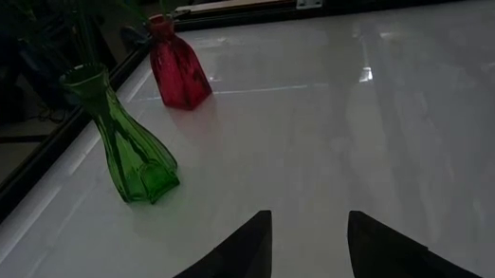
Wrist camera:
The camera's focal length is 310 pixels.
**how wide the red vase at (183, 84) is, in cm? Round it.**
The estimated width of the red vase at (183, 84) is 6 cm.

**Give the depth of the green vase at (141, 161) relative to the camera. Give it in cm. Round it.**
By my estimate, the green vase at (141, 161) is 29 cm from the camera.

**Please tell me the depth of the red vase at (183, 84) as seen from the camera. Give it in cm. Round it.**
The red vase at (183, 84) appears at a camera distance of 39 cm.

